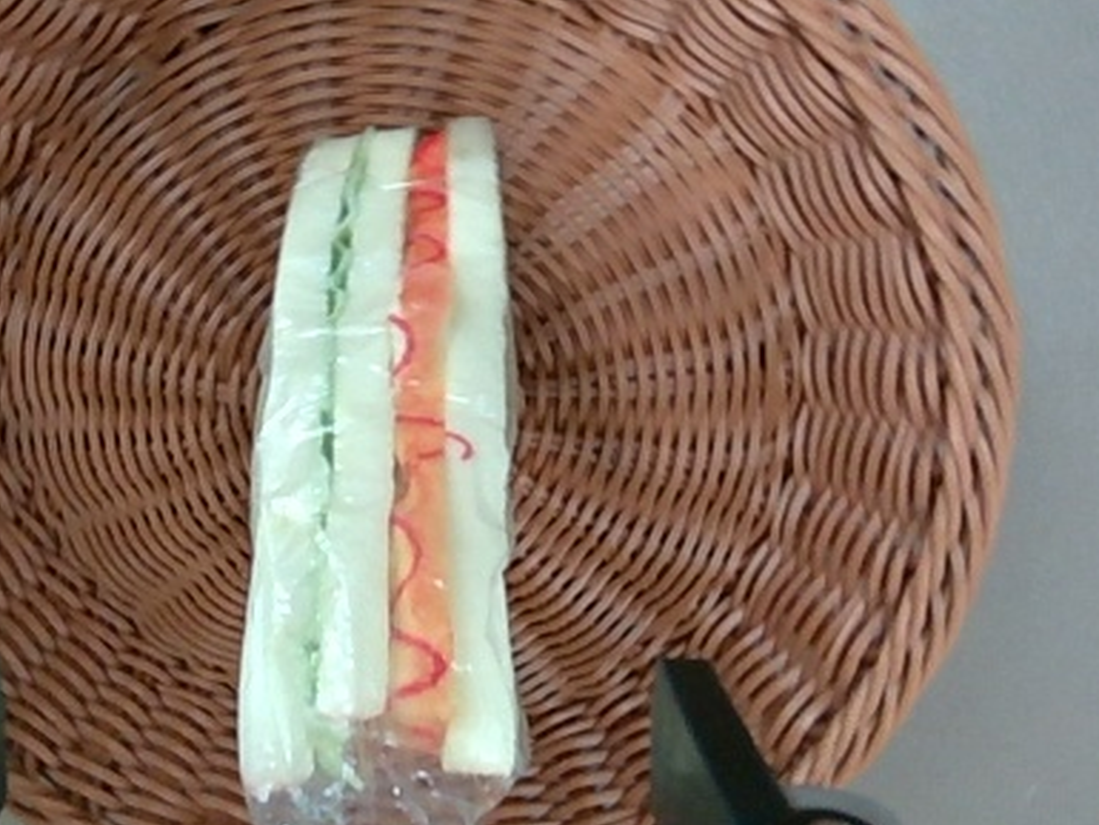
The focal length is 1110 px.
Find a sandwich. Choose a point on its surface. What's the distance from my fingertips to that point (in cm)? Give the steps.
Where the fingertips would meet: at (336, 675), depth ≈ 16.3 cm
Sandwich: at (375, 492), depth ≈ 21.0 cm
Ahead = object depth - fingertip depth = 21.0 - 16.3 = 4.7 cm
Right of the fingertips ≈ 0.4 cm
Down from the fingertips ≈ -2.0 cm
Total distance = √(ahead² + right² + down²) = √(4.7² + 0.4² + (-2.0)²) = 5.1 cm
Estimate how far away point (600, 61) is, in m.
0.268
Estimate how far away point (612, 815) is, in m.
0.292
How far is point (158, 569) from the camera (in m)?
0.316
